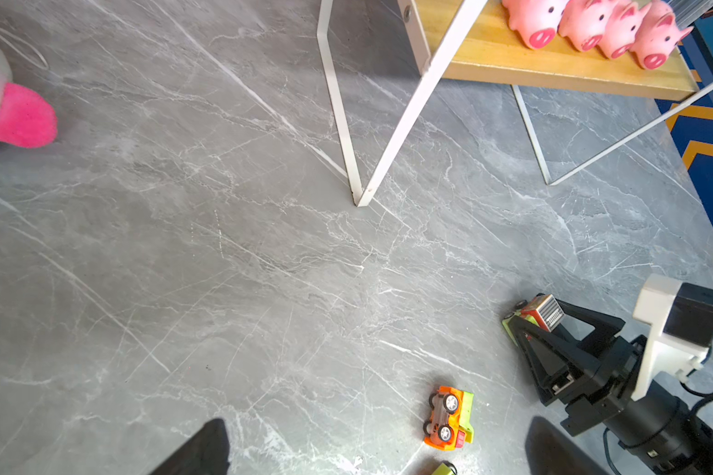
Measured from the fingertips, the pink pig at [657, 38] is 330 millimeters away.
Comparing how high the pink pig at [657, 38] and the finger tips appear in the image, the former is higher.
